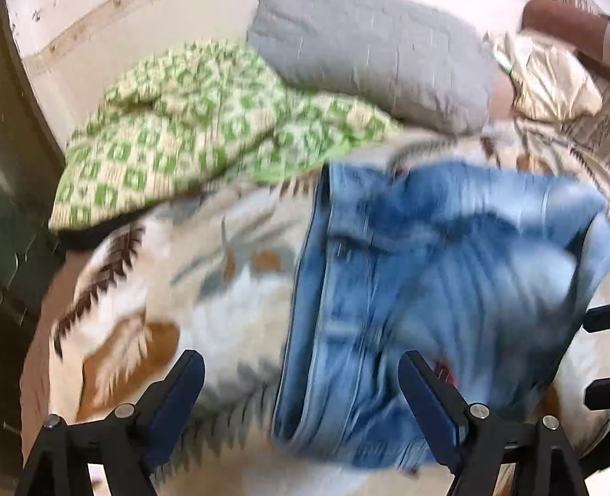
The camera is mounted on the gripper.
estimated depth of the surface at x=293, y=450:
7 in
the surface at x=289, y=130 or the surface at x=400, y=445 nearer camera:
the surface at x=400, y=445
the surface at x=348, y=337 or the surface at x=410, y=61 farther away:
the surface at x=410, y=61
